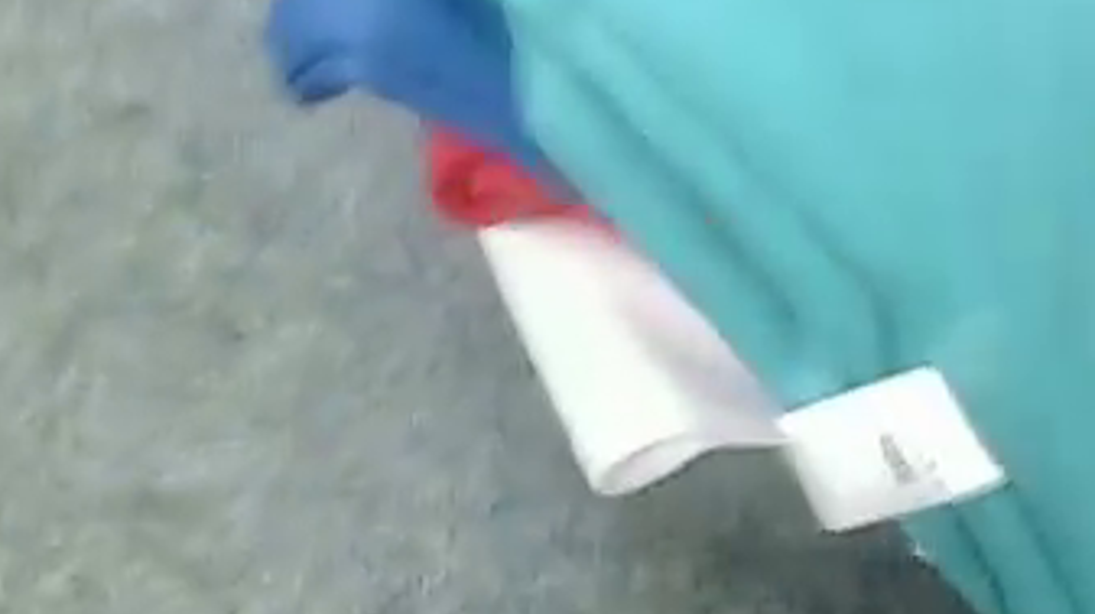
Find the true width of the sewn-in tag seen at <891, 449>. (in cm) 1.8cm
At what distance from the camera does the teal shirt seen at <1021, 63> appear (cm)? 13.3cm
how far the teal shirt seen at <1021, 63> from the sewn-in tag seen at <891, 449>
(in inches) 1.5in
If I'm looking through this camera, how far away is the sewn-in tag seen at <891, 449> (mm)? 147mm
